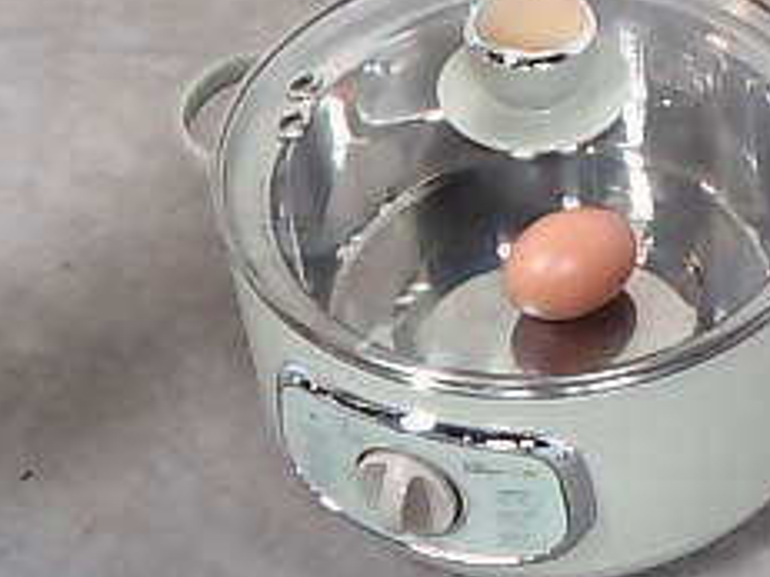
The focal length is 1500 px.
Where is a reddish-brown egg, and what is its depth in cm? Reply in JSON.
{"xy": [568, 261], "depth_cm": 59.3}
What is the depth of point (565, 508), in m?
0.52
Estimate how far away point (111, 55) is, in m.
0.80
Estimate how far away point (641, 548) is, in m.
0.56
